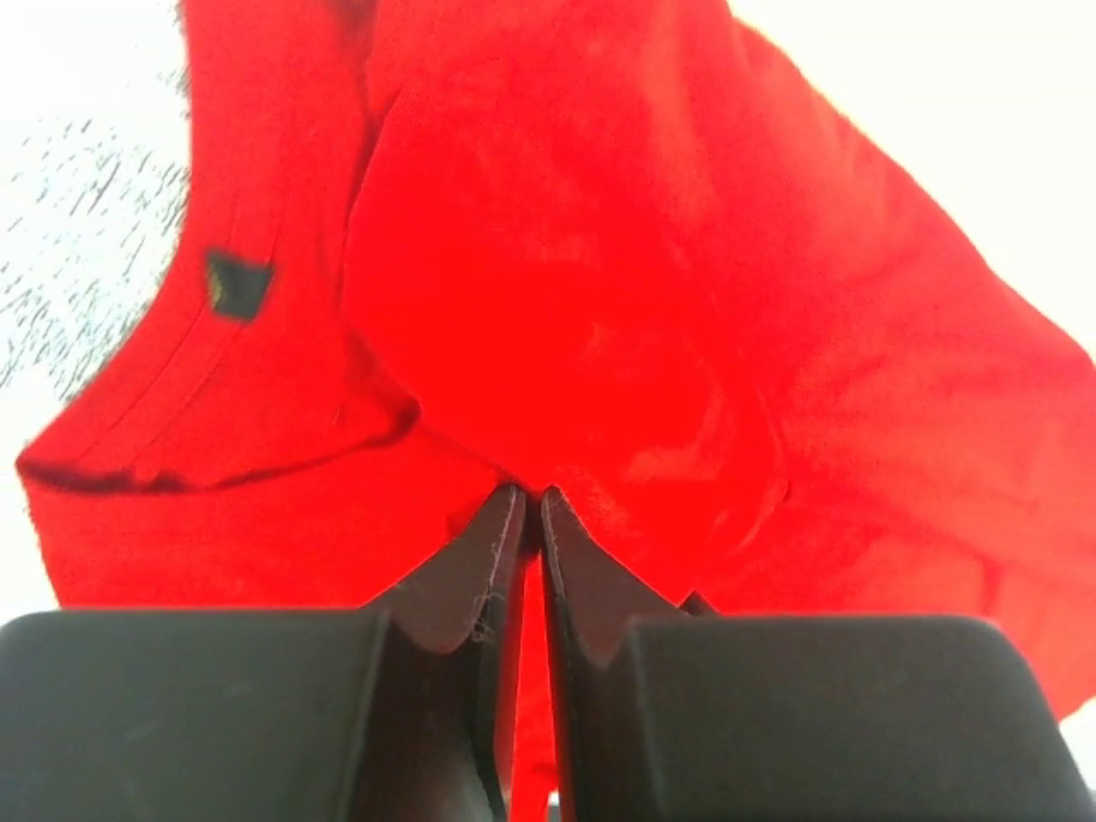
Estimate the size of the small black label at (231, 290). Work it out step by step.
Actual span ≈ 1.6 cm
Endpoints: (224, 316), (240, 260)
Apparent span = √((240 − 224)² + (316 − 260)²) = 58 px
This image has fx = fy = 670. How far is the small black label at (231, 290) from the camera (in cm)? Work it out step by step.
Distance from the camera = focal length × actual span / apparent span = 670 × 1.6 / 58 = 18.5 cm
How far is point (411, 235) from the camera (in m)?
0.174
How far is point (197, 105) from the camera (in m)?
0.152
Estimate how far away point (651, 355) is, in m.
0.208
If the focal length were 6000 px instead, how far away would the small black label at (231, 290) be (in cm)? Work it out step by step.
Distance from the camera = focal length × actual span / apparent span = 6000 × 1.6 / 58 = 165.5 cm
